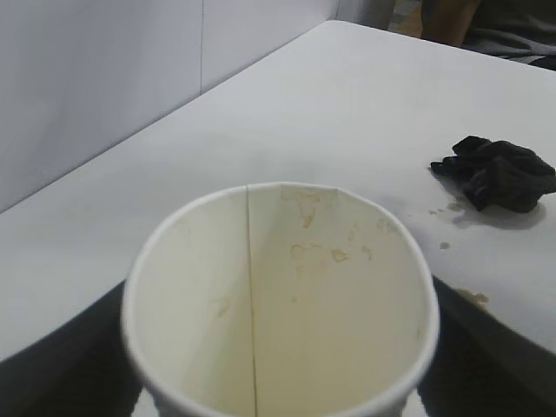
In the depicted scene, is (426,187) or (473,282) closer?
(473,282)

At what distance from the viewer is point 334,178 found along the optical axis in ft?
1.305

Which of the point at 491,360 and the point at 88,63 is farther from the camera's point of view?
the point at 88,63

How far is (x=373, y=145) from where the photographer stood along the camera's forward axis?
0.445m

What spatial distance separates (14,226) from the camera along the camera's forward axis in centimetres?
32.3

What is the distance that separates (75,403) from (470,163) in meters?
0.365

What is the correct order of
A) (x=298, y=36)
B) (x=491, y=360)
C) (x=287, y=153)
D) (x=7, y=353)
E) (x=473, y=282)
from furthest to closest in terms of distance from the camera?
(x=298, y=36), (x=287, y=153), (x=473, y=282), (x=7, y=353), (x=491, y=360)

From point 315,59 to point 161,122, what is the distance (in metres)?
0.251

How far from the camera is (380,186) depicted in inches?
15.58

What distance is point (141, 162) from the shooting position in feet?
1.303

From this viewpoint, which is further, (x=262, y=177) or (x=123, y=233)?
(x=262, y=177)

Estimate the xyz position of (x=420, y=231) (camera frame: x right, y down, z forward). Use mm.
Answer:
(106, 27, 351)

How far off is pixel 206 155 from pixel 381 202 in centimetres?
16.4

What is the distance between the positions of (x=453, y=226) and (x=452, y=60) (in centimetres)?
36.1

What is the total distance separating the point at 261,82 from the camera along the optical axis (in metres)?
0.533

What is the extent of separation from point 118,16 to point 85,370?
0.344 m

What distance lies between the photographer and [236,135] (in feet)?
1.446

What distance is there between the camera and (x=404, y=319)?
0.351 feet

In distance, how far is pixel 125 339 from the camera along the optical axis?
0.085 meters

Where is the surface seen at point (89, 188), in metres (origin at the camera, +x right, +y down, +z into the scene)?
(-0.157, -0.007, 0.364)

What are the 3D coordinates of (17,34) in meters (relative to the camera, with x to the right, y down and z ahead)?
(-0.172, -0.105, 0.292)

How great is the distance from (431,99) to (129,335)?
508mm

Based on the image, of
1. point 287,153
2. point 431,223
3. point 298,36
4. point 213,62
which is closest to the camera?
point 431,223
